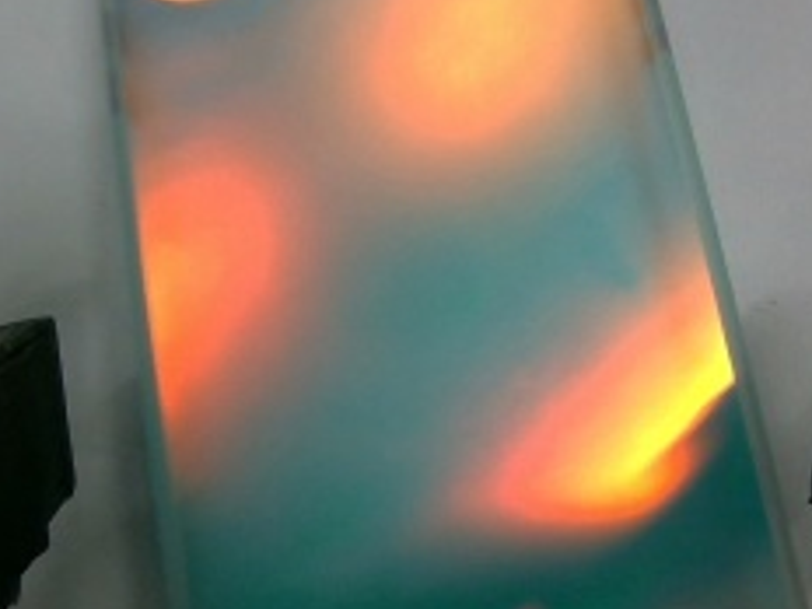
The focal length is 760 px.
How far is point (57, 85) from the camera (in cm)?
10.7
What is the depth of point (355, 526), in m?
0.086
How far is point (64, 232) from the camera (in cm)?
10.3
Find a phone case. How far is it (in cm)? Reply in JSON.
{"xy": [470, 537], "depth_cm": 8.6}
